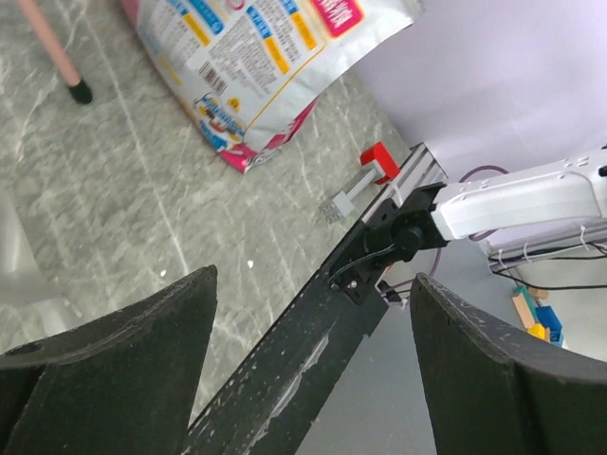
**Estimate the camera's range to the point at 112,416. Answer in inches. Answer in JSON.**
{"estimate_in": 3.2}

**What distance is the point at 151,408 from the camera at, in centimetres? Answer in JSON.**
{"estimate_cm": 9.7}

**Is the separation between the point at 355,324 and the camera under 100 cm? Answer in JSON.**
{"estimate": true}

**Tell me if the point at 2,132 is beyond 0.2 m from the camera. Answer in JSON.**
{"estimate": true}

